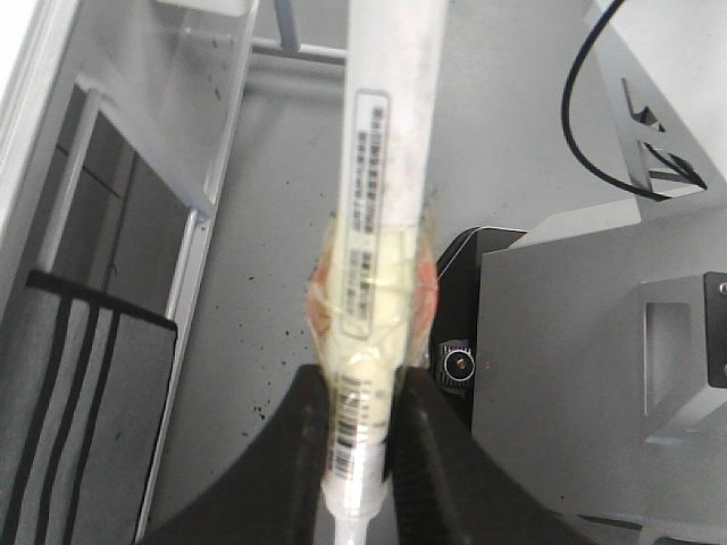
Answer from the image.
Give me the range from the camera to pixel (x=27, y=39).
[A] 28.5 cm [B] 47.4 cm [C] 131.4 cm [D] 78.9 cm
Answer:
[A] 28.5 cm
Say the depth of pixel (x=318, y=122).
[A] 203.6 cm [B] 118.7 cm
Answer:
[B] 118.7 cm
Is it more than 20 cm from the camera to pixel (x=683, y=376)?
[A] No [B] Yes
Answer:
[B] Yes
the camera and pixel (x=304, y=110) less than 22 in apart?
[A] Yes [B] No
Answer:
[B] No
